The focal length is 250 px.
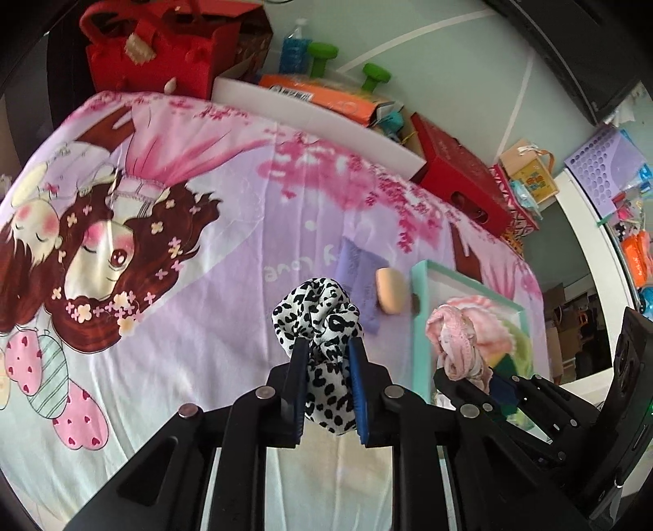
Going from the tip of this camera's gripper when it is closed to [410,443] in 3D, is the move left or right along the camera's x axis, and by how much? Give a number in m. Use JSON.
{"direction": "right", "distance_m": 0.022}

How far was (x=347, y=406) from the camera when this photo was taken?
0.104 metres

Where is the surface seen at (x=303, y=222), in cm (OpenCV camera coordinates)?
(-2.4, -6.4, 26.7)

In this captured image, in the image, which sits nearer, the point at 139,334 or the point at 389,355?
the point at 139,334

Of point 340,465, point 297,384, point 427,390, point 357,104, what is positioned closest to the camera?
point 297,384

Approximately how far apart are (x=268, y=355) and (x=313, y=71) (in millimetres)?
631

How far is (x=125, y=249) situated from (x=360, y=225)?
26.4cm

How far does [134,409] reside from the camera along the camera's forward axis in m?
0.130

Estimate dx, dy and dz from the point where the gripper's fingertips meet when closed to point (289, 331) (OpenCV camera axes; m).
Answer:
(-0.021, -0.005, 0.014)

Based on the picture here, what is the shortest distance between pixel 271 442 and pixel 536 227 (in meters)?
0.931

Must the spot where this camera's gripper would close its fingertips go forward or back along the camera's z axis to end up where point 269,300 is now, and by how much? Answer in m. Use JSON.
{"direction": "forward", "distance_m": 0.085}

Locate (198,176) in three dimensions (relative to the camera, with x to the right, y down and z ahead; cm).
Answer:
(-14.0, -11.5, 23.5)

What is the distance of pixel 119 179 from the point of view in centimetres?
18.7

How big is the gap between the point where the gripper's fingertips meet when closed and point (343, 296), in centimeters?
3.2

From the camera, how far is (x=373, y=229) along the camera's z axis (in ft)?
1.025

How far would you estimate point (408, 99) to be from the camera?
0.537 m

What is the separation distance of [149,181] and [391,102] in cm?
48.1

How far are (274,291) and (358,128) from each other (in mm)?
316

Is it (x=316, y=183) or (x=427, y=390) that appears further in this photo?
(x=316, y=183)

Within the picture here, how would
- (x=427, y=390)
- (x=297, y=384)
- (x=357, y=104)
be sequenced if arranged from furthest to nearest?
1. (x=357, y=104)
2. (x=427, y=390)
3. (x=297, y=384)

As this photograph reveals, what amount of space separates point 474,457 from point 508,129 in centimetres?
88.8

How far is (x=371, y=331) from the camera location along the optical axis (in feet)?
0.810

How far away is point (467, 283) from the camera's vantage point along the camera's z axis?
1.057 feet

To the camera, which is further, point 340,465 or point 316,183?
point 316,183

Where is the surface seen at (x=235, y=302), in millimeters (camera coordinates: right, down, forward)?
(-75, 18, 201)

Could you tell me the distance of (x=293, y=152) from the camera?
1.020 feet

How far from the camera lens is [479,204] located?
0.519 m
